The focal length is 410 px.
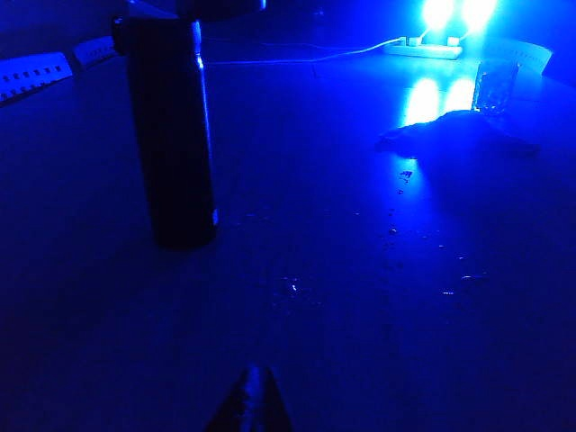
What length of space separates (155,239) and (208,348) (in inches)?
6.52

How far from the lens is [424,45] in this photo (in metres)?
1.602

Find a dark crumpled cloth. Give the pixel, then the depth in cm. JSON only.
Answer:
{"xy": [451, 130], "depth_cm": 70.4}

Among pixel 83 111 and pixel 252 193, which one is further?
pixel 83 111

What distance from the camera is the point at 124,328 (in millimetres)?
310

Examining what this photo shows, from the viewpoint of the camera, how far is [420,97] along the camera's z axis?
3.216 ft

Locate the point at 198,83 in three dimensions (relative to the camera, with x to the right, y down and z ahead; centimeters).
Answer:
(-8.0, -11.2, 34.8)

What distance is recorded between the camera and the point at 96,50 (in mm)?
1489

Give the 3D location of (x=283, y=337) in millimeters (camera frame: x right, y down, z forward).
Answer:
(-8, 91, 304)

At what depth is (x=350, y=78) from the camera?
1.199m

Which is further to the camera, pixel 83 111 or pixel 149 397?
pixel 83 111

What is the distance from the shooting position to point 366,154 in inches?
25.54

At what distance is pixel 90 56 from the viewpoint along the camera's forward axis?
56.08 inches

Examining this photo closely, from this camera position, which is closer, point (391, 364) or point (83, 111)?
point (391, 364)

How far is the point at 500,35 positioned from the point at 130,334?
171.0cm

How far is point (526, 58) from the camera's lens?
1.429 meters

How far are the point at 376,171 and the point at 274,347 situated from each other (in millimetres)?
360

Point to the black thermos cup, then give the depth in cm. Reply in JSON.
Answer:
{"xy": [171, 135], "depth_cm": 35.0}

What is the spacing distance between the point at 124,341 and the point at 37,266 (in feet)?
0.480
